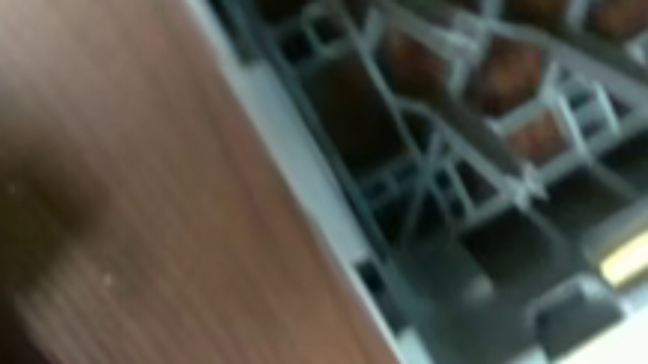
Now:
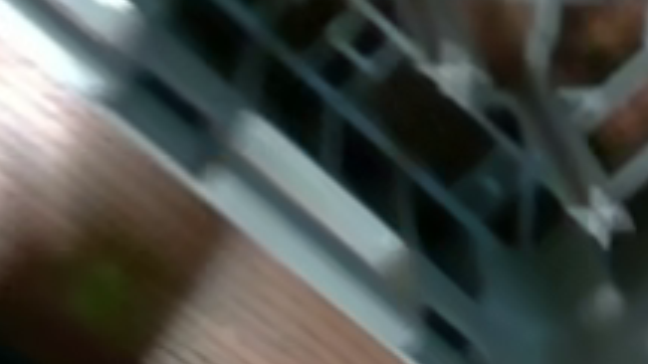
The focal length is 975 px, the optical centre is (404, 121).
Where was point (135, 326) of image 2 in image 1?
[14, 257]
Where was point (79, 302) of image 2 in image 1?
out of view
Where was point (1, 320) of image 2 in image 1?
out of view
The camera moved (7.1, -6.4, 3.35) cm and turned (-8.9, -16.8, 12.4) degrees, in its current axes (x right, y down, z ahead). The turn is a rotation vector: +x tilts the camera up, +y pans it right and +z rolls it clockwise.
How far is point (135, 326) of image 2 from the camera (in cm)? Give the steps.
In image 1: (14, 257)
Lens distortion: small
With the camera's turn undone = (14, 257) rotated by (8.9, 16.8, -12.4) degrees = (339, 146)
Disparity in x = 339 − 135 = 204 px
Pixels from centre = 339 − 404 = -65 px
Depth = (focal length × move right − pixels from centre × move ahead) / disparity = (975 × 7.1 − (-65) × 3.35) / 204 = (6922.5 − (-217.75)) / 204 = 7140.25 / 204 = 35.0 cm
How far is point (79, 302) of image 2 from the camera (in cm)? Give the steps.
In image 1: out of view, so can't triangulate
Depth by eye ≈ 34.1 cm
